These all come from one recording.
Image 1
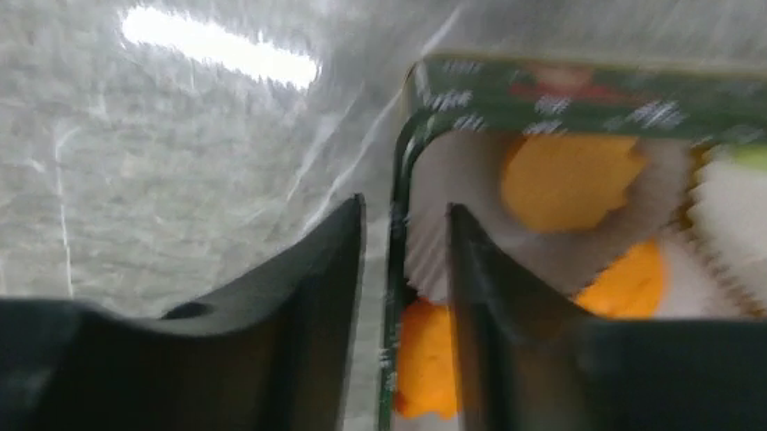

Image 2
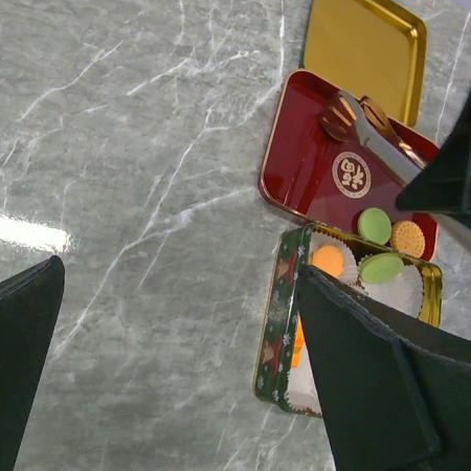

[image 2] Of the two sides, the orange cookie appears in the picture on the right.
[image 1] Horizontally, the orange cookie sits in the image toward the right.
